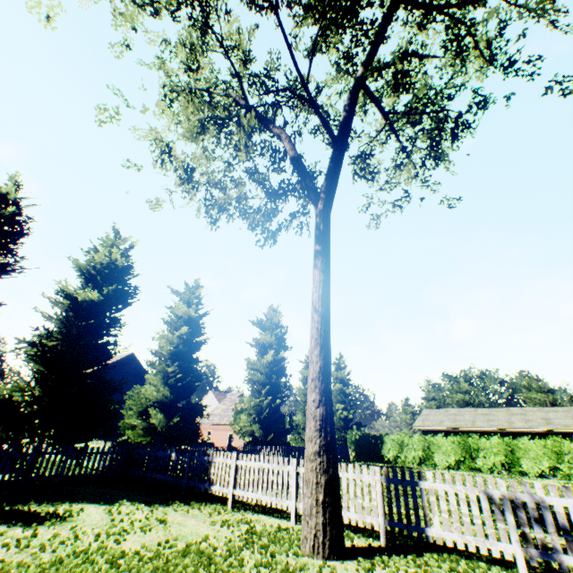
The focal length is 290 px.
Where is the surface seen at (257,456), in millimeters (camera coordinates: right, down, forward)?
(-930, 5422, 9156)

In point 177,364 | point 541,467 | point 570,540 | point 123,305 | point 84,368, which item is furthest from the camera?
point 541,467

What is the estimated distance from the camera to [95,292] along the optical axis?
13773 millimetres

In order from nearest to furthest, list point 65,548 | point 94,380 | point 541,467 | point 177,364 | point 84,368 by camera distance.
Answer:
point 65,548 < point 84,368 < point 94,380 < point 177,364 < point 541,467

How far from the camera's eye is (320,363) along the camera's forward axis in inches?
276

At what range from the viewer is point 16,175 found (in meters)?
13.8

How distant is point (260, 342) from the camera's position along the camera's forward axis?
89.6 ft

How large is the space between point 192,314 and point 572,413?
35809mm

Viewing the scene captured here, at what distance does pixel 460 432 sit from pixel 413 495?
2909 centimetres

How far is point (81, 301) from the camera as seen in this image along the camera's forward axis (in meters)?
14.1

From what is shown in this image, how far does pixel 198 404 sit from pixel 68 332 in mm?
9371

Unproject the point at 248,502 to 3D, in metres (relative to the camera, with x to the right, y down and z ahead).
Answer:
(-1.31, 7.44, 9.86)

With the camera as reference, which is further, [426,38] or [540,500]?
[426,38]

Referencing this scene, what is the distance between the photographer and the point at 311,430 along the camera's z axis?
6391mm

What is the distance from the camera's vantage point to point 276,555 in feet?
16.9

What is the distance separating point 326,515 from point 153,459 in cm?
952

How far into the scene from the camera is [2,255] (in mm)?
12375

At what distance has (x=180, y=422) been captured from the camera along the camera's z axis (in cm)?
1694

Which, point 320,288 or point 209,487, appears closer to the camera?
point 320,288

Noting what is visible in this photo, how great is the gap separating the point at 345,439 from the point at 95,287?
3201 cm

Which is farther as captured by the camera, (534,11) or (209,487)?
(534,11)

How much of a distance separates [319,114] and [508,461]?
30299 millimetres

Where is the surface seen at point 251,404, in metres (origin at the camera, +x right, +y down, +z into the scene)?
(-2.89, 9.63, 23.44)
